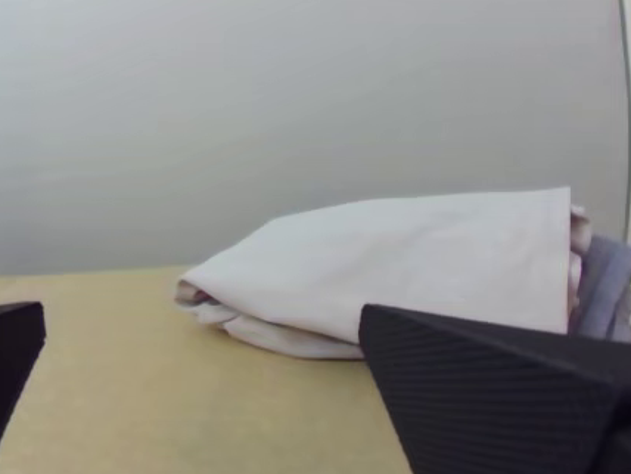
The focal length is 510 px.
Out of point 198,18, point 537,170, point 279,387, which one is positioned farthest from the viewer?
point 537,170

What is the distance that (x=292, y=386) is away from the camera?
0.338 metres

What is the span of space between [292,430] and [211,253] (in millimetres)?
429

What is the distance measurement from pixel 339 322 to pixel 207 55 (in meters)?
0.425

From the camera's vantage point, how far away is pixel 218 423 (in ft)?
0.990

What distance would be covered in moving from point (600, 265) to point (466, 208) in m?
0.114

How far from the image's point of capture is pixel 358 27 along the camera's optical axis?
2.006 feet

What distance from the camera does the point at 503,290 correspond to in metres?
0.293

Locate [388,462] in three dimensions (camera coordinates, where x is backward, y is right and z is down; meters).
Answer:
(-0.261, 0.045, 0.124)

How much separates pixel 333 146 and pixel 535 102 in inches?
11.96

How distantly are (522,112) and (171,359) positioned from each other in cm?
56.4

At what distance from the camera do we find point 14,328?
8.1cm

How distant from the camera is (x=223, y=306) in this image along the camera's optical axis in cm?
38.6

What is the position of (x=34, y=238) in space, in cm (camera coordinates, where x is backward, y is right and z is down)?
(-66.6, -41.0, 0.8)

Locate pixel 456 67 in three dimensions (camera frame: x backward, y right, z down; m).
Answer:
(-0.636, 0.196, -0.219)

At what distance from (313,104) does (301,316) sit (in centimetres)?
36.9

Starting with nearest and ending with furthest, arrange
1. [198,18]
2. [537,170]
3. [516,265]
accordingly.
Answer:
[516,265] → [198,18] → [537,170]

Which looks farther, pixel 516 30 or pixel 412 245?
pixel 516 30

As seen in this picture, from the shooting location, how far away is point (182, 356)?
377mm

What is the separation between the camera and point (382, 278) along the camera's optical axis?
1.130 feet

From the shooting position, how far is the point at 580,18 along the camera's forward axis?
626 millimetres

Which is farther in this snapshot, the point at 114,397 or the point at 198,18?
the point at 198,18

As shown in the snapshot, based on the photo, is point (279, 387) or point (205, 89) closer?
point (279, 387)
